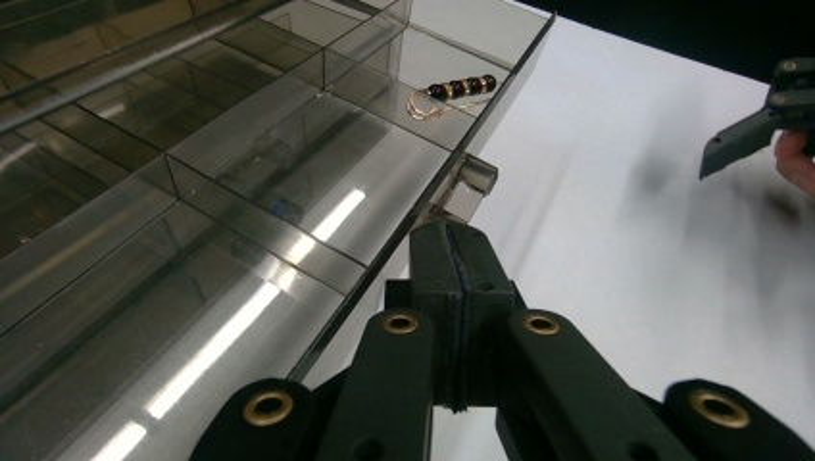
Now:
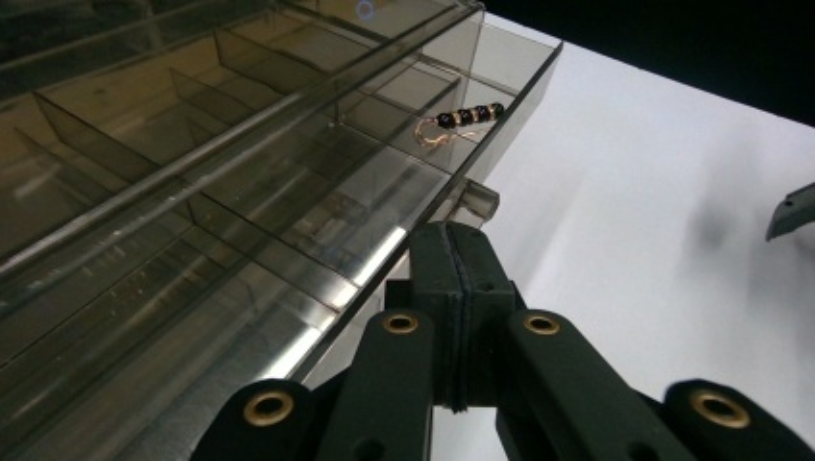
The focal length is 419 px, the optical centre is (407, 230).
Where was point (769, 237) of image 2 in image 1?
[702, 175]
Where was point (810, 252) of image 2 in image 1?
[745, 193]
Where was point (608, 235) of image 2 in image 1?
[551, 183]
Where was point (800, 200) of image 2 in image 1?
[727, 136]
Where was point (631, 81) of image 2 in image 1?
[582, 39]
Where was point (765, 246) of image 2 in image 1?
[702, 188]
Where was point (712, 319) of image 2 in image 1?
[648, 257]
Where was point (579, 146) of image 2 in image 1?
[527, 101]
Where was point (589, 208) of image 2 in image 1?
[534, 159]
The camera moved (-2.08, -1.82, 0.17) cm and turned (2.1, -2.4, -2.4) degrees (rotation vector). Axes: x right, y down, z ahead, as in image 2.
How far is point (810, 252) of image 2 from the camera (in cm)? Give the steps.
Same point in image 1: (745, 193)
Lens distortion: small
With the camera's turn undone = (745, 193) rotated by (-2.1, 2.4, 2.4) degrees = (775, 222)
Shift in x = 775 - 810 = -35 px
Pixels from centre = 775 - 407 = 368 px
Depth = (focal length * move right - pixels from centre * move ahead) / shift = (419 * (-2.08) - 368 * 0.17) / (-35) = (-871.52 - 62.56) / (-35) = -934.08 / (-35) = 26.7 cm
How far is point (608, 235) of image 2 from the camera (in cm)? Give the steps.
Same point in image 1: (551, 183)
Lens distortion: small
With the camera's turn undone = (551, 183) rotated by (-2.1, 2.4, 2.4) degrees = (572, 204)
Shift in x = 572 - 608 = -36 px
Pixels from centre = 572 - 407 = 165 px
Depth = (focal length * move right - pixels from centre * move ahead) / shift = (419 * (-2.08) - 165 * 0.17) / (-36) = (-871.52 - 28.05) / (-36) = -899.57 / (-36) = 25.0 cm
